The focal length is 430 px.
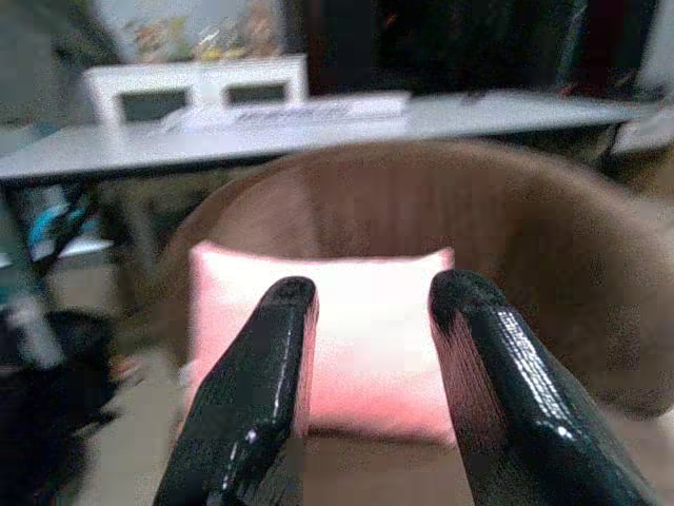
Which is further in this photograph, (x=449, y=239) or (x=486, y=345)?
(x=449, y=239)

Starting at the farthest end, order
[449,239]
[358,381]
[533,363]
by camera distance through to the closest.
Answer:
[449,239]
[358,381]
[533,363]

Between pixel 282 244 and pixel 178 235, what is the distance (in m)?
0.187

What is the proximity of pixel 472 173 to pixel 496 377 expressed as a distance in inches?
33.44

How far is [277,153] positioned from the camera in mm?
945

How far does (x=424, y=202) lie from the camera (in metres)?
0.865

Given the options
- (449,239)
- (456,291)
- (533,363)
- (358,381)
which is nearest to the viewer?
(533,363)

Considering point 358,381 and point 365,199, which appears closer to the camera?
point 358,381

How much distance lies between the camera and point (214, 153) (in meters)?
0.953

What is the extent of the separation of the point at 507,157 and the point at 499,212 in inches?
4.89

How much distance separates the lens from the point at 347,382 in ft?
1.953

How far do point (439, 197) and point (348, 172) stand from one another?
19.2 centimetres

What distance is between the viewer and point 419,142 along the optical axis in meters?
0.914

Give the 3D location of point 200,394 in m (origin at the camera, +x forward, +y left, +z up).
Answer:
(0.063, 0.020, -0.021)

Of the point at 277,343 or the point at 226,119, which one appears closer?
the point at 277,343

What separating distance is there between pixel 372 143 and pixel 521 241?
0.363 meters

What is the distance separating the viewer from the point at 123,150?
101.3 cm

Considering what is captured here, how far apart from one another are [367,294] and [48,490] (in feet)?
2.705

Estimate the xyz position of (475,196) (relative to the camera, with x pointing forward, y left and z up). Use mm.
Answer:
(849, -271, 106)

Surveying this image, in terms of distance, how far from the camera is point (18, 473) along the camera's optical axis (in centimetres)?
85.2

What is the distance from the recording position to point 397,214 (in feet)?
2.849

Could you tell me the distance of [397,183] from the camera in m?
0.874

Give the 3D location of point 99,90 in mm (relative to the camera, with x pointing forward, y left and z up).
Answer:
(1349, 750, 503)
